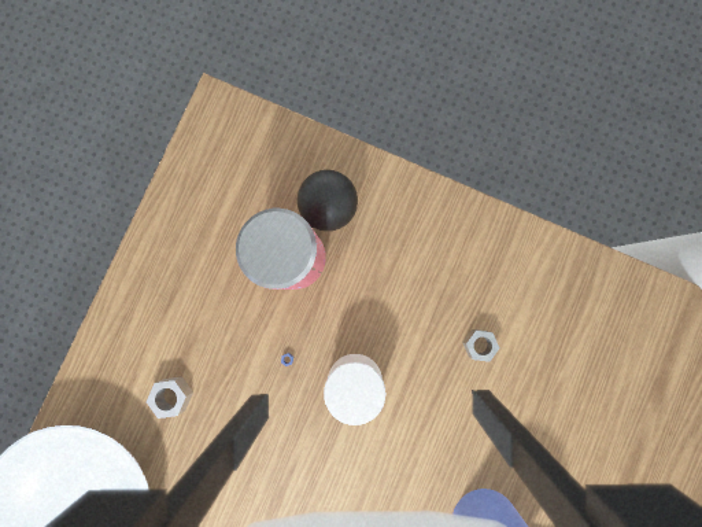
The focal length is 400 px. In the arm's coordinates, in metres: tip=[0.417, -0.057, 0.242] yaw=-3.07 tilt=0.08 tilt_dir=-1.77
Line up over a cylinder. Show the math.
Cylinder: at (354, 390)
Spot straight below the gripper: (361, 327)
Error right in the image ≈ -0.010 m
Error up in the image ≈ -0.057 m
Image right, in the arm's axes = (cos(yaw), sin(yaw)) = (cos(-3.07), sin(-3.07)) = (-0.997, -0.072)
Image up, in the arm's axes = (-sin(yaw), cos(yaw)) = (0.072, -0.997)
Move = error right · image right + error up · image up = -0.010 · (-0.997, -0.072) + (-0.057) · (0.072, -0.997) = (0.006, 0.058) m
Goal = tip + move = (0.417, -0.057) + (0.006, 0.058) = (0.423, 0.001) m
Distance to move = √(0.006² + 0.058²) = 0.058 m
Lined up to begin with (within 0.02 m)? 0.058 ≥ 0.02, so no
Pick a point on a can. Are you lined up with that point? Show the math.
Can: at (280, 250)
Spot straight below the gripper: (361, 327)
Error right in the image ≈ -0.071 m
Error up in the image ≈ 0.080 m
Image right, in the arm's axes = (cos(yaw), sin(yaw)) = (cos(-3.07), sin(-3.07)) = (-0.997, -0.072)
Image up, in the arm's axes = (-sin(yaw), cos(yaw)) = (0.072, -0.997)
Move = error right · image right + error up · image up = -0.071 · (-0.997, -0.072) + 0.080 · (0.072, -0.997) = (0.077, -0.075) m
Goal = tip + move = (0.417, -0.057) + (0.077, -0.075) = (0.494, -0.132) m
Distance to move = √(0.077² + (-0.075)²) = 0.107 m
Lined up (within 0.02 m)? 0.107 ≥ 0.02, so no
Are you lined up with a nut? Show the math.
Nut: at (490, 345)
Spot straight below the gripper: (361, 327)
Error right in the image ≈ 0.143 m
Error up in the image ≈ -0.022 m
Image right, in the arm's axes = (cos(yaw), sin(yaw)) = (cos(-3.07), sin(-3.07)) = (-0.997, -0.072)
Image up, in the arm's axes = (-sin(yaw), cos(yaw)) = (0.072, -0.997)
Move = error right · image right + error up · image up = 0.143 · (-0.997, -0.072) + (-0.022) · (0.072, -0.997) = (-0.144, 0.012) m
Goal = tip + move = (0.417, -0.057) + (-0.144, 0.012) = (0.273, -0.045) m
Distance to move = √((-0.144)² + 0.012²) = 0.144 m
Lined up (within 0.02 m)? 0.144 ≥ 0.02, so no
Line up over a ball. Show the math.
Ball: at (327, 201)
Spot straight below the gripper: (361, 327)
Error right in the image ≈ -0.031 m
Error up in the image ≈ 0.135 m
Image right, in the arm's axes = (cos(yaw), sin(yaw)) = (cos(-3.07), sin(-3.07)) = (-0.997, -0.072)
Image up, in the arm's axes = (-sin(yaw), cos(yaw)) = (0.072, -0.997)
Move = error right · image right + error up · image up = -0.031 · (-0.997, -0.072) + 0.135 · (0.072, -0.997) = (0.041, -0.132) m
Goal = tip + move = (0.417, -0.057) + (0.041, -0.132) = (0.458, -0.189) m
Distance to move = √(0.041² + (-0.132)²) = 0.138 m
Lined up to begin with (within 0.02 m)? 0.138 ≥ 0.02, so no
